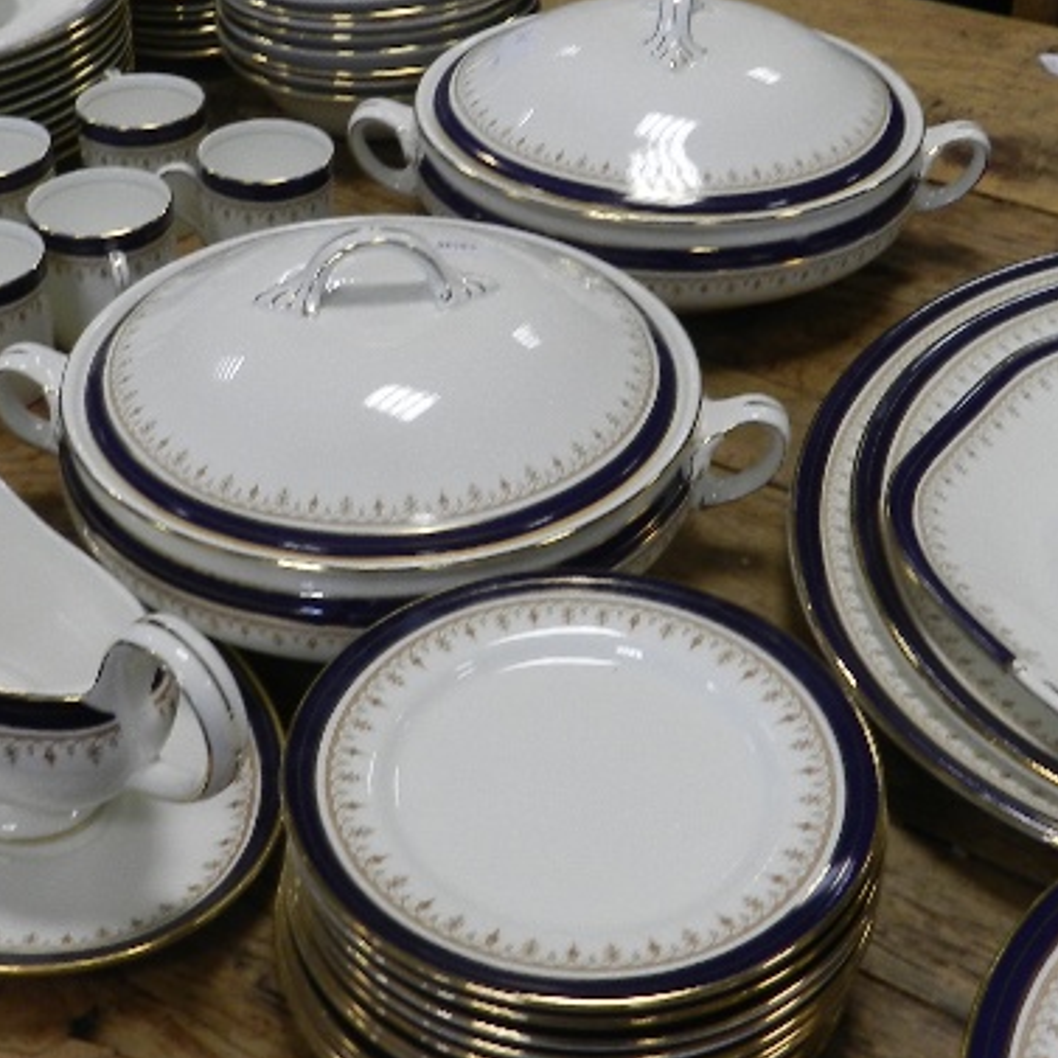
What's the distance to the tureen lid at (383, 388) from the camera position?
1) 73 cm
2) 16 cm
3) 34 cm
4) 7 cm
1)
